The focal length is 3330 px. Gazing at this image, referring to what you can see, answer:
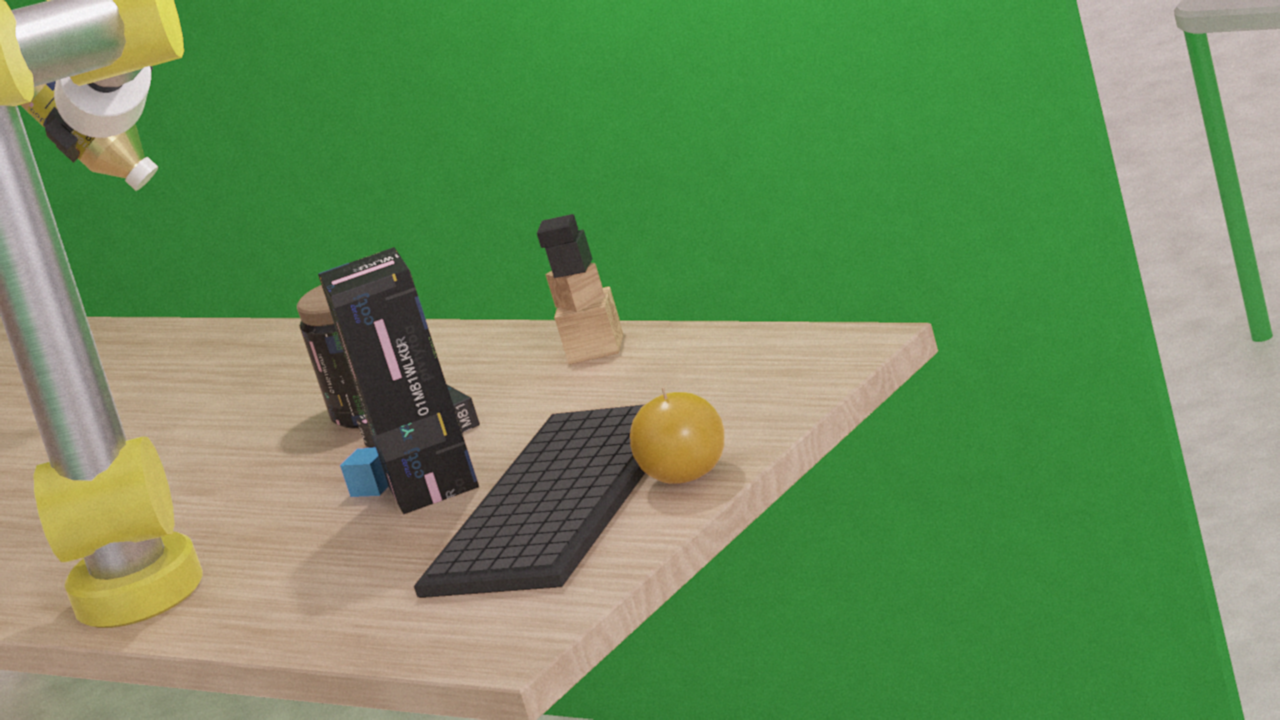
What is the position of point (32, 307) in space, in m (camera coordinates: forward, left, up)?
(2.698, 0.492, 0.043)

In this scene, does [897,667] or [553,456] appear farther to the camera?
[897,667]

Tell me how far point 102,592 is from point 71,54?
445 millimetres

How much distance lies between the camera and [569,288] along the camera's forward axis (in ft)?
9.84

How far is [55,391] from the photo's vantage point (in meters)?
2.72

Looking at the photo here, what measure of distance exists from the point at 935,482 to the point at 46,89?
0.98m

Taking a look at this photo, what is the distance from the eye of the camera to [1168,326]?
444.3 centimetres

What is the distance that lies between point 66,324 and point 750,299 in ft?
3.02

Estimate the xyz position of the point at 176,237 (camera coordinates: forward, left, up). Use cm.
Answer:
(388.4, 54.0, 14.3)

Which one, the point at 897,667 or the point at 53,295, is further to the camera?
the point at 897,667

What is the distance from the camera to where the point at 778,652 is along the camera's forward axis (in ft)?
11.94

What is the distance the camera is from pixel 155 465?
2.78 m

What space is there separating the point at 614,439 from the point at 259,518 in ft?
1.09

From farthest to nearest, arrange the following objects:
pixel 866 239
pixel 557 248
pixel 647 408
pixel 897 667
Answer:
1. pixel 897 667
2. pixel 866 239
3. pixel 557 248
4. pixel 647 408

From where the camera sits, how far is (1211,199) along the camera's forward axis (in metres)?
4.82

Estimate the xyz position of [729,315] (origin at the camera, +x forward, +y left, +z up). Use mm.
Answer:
(3450, -93, 46)

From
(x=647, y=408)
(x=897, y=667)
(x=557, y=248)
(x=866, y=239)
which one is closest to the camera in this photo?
(x=647, y=408)

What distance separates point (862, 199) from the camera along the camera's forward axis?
3280 millimetres

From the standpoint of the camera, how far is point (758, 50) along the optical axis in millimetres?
3268

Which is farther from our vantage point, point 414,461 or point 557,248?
point 557,248

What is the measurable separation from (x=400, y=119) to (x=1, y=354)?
19.39 inches

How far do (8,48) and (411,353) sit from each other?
1.353 ft

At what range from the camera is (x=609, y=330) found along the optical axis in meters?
3.01
